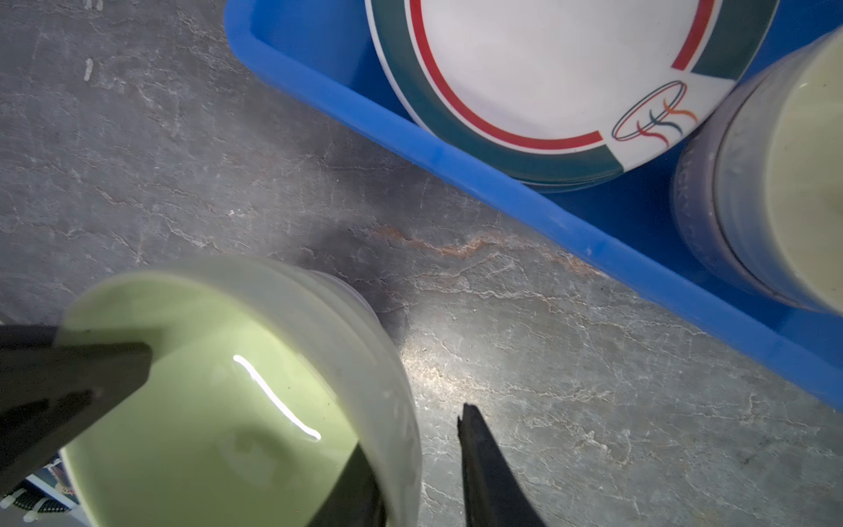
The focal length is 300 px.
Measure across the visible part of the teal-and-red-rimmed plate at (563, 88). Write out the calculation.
Actual span ~ 16.3 cm
Edges: (398, 94), (726, 94)
Span in the image = 726 - 398 = 328 px
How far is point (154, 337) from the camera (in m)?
0.106
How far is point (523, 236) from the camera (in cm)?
21.6
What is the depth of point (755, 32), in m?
0.142
